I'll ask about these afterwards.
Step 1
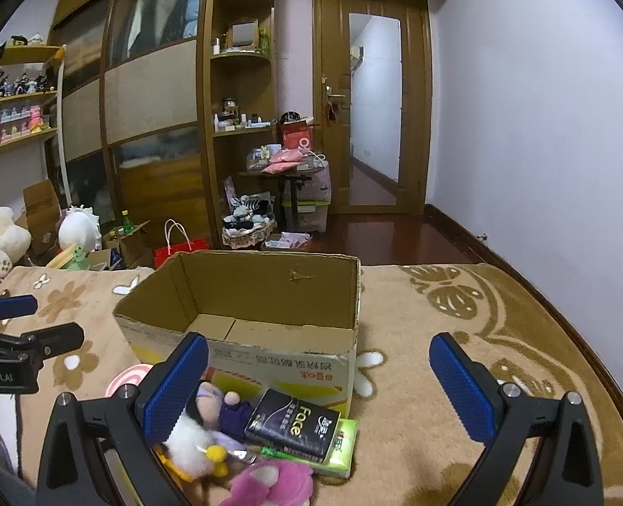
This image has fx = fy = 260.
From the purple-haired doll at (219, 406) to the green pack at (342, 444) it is 0.111m.
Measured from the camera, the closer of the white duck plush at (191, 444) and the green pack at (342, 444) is the white duck plush.
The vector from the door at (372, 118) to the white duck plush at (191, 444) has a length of 2.058m.
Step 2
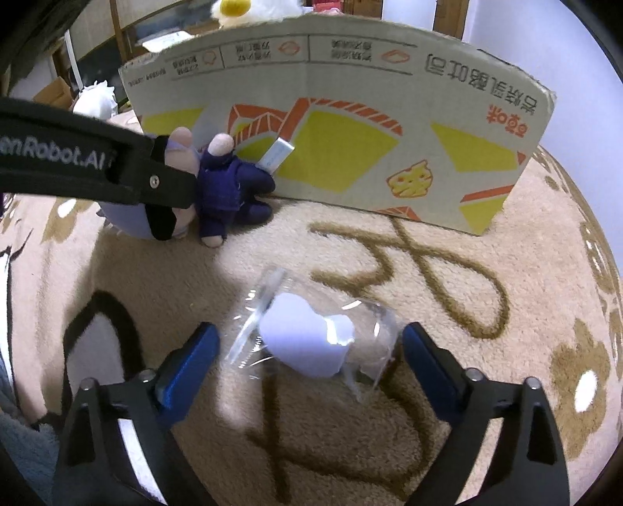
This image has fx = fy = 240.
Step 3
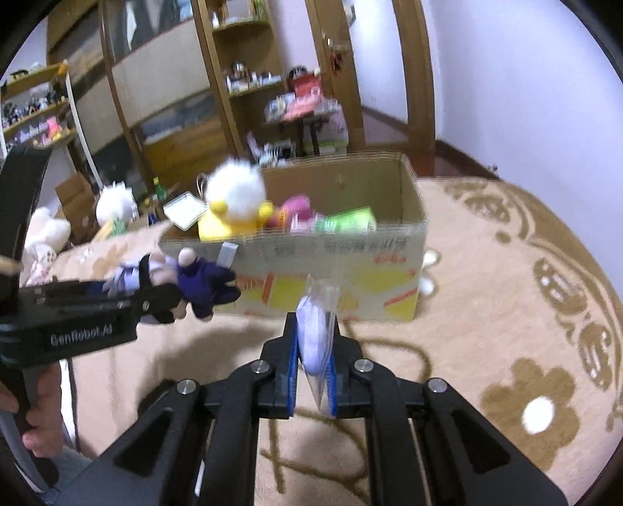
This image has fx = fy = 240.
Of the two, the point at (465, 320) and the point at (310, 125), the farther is the point at (310, 125).
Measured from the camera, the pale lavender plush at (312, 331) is 0.093m away.
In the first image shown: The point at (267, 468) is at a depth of 0.134m.
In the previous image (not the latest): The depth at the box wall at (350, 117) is 0.103m.
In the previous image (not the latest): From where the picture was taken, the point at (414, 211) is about 0.149m away.
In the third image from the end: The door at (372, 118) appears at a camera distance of 1.750m.
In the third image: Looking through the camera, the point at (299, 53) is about 1.260m away.
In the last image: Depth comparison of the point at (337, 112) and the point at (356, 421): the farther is the point at (337, 112).
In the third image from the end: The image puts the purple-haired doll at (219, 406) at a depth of 0.193m.
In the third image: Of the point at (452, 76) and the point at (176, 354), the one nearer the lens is the point at (176, 354).
